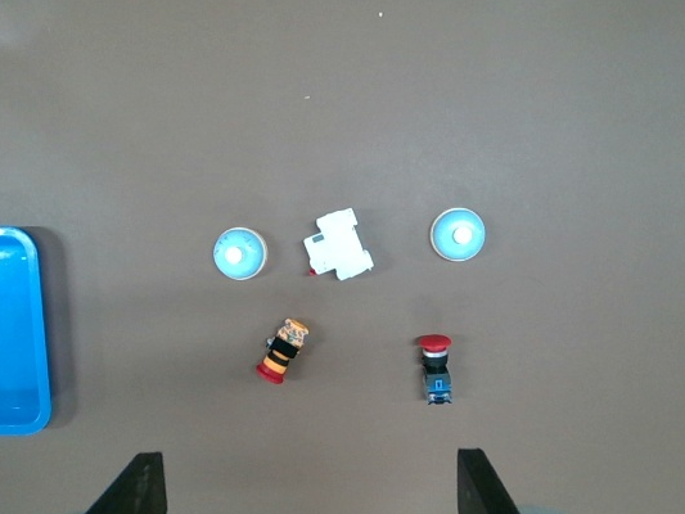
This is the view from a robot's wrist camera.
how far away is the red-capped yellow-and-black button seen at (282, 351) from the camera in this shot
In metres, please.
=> 0.596
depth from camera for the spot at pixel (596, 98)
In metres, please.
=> 0.585
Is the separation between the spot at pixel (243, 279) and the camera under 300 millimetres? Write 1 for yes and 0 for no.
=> 0
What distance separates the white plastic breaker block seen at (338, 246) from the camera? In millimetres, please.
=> 577
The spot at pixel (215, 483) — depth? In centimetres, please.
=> 63.9
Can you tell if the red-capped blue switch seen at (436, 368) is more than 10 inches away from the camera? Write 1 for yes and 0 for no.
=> 1
